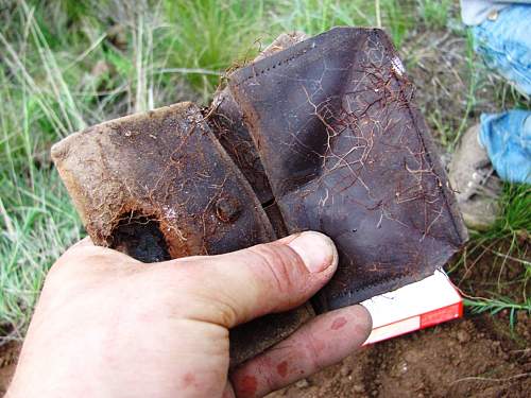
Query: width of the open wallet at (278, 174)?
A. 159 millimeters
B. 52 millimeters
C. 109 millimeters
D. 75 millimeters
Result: A.
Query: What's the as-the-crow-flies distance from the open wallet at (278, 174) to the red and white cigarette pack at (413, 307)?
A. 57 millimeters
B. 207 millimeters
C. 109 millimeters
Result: C.
